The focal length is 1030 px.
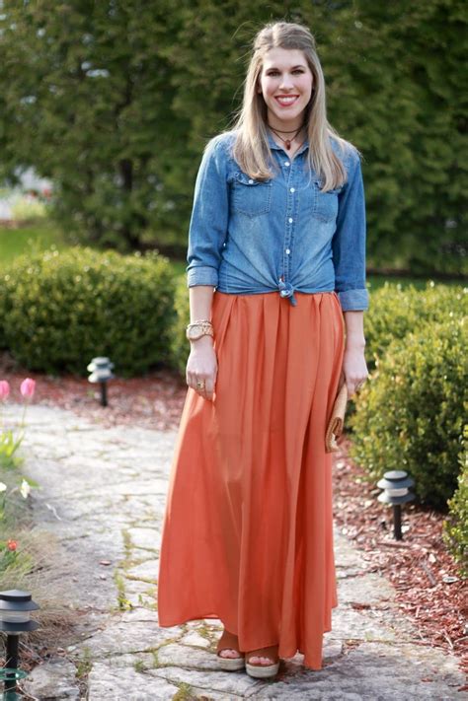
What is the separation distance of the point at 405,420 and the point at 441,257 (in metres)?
5.62

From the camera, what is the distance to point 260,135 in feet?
10.2

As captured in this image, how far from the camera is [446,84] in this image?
381 inches

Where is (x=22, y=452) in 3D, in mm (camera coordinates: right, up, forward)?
(-1172, -563, 5688)

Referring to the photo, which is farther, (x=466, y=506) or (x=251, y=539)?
(x=466, y=506)

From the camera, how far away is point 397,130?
9.59 meters

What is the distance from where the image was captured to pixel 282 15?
959 centimetres

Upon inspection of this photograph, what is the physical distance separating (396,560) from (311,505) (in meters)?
1.36

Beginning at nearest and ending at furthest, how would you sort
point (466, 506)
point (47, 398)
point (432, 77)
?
1. point (466, 506)
2. point (47, 398)
3. point (432, 77)

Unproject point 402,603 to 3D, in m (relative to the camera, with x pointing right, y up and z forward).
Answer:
(0.64, -0.97, 3.93)

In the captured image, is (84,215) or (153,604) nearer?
(153,604)

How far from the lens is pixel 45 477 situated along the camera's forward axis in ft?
17.5

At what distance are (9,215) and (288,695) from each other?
12.3m

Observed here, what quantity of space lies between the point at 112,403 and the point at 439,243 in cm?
431

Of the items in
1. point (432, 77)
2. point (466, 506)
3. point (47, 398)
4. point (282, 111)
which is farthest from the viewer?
point (432, 77)

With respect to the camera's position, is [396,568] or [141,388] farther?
[141,388]

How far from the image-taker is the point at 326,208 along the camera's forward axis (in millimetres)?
3131

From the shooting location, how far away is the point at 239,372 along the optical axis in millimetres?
3148

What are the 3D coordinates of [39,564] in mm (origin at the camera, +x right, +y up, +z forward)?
(-774, -850, 4078)

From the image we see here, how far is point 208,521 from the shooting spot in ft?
10.6

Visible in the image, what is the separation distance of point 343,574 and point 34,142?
758cm

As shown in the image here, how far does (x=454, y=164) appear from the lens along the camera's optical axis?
9.88m

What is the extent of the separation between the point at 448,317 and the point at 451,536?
1.65 metres
